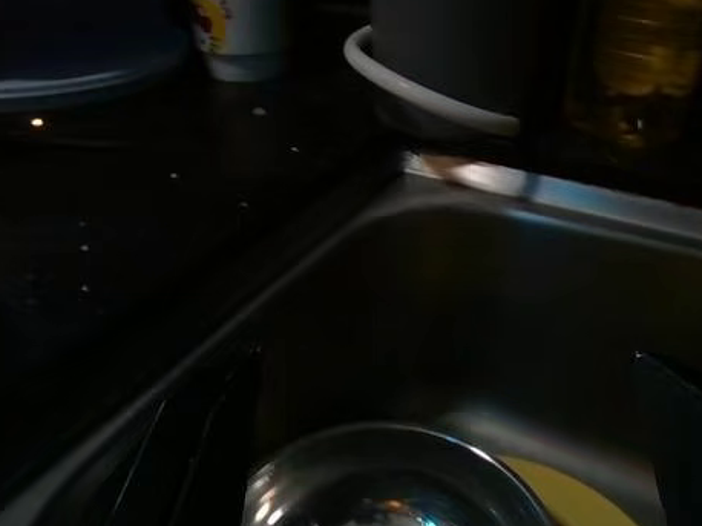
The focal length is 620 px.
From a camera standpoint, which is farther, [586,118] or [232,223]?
[586,118]

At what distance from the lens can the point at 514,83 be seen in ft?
1.313

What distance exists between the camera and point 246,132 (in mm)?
434

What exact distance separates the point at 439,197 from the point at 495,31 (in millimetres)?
109

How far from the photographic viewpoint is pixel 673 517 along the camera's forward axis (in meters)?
0.091

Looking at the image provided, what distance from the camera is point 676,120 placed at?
15.47 inches

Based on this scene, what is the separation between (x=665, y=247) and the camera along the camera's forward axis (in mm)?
360

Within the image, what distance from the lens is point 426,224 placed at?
0.406 metres

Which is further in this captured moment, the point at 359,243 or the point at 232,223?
the point at 359,243

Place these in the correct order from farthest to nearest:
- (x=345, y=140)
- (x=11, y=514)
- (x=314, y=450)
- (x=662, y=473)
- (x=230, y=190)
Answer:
1. (x=345, y=140)
2. (x=230, y=190)
3. (x=314, y=450)
4. (x=11, y=514)
5. (x=662, y=473)

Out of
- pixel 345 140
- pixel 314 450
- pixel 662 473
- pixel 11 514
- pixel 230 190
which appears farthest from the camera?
pixel 345 140

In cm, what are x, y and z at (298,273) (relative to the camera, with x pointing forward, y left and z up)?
(34.7, 2.9, -0.5)

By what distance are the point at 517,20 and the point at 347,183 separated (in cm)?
14.5

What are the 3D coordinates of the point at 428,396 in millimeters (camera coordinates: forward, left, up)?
(449, -57, -98)

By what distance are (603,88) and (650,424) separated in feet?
1.198

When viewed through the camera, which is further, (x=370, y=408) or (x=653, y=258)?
(x=370, y=408)

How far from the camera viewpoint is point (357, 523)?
0.949 ft

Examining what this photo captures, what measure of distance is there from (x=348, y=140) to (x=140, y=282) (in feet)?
0.633

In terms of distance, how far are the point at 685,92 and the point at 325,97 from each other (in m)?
0.262

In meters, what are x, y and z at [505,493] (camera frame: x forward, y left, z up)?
(0.288, -0.074, -0.110)

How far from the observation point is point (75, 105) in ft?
1.605

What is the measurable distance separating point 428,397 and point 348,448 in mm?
152

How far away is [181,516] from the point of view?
2.74 inches
